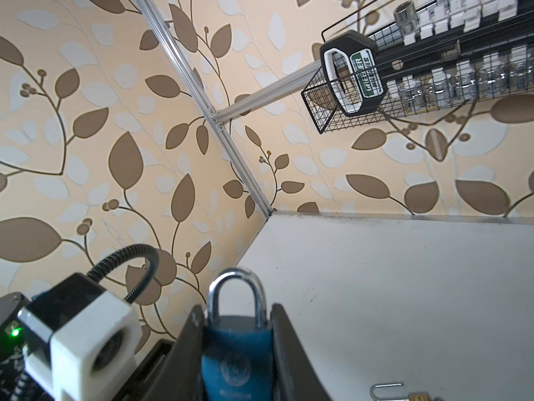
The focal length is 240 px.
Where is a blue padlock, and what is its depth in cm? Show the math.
Position in the image: (238, 337)
Edges: (204, 334), (272, 334)
Size in pixels = 272 - 204 = 68 px
Actual size ~ 2.2 cm
Depth = focal length * actual size / size in pixels = 240 * 2.2 / 68 = 7.8 cm
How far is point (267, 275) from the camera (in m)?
0.72
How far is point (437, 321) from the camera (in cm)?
41.6
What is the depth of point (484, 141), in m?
0.45
